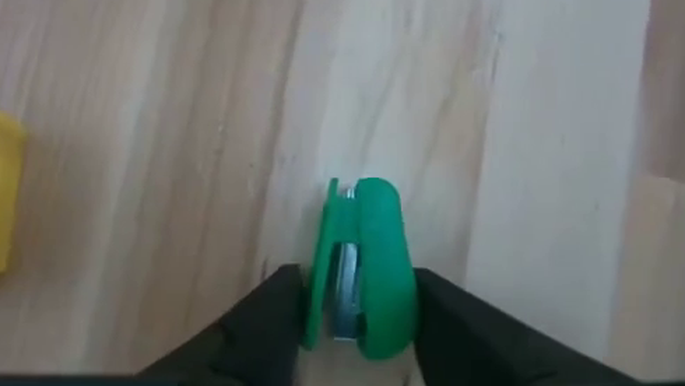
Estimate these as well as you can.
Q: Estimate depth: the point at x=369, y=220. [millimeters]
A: Maybe 97 millimeters.
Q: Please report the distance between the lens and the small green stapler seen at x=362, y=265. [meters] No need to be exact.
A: Close to 0.10 meters.
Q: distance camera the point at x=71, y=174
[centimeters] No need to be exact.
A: Depth: 10 centimeters.
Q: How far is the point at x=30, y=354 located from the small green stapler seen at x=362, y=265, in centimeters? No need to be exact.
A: I get 7 centimeters.
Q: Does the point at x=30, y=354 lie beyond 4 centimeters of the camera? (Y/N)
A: Y
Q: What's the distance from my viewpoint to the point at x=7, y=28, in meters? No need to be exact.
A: Roughly 0.10 meters.
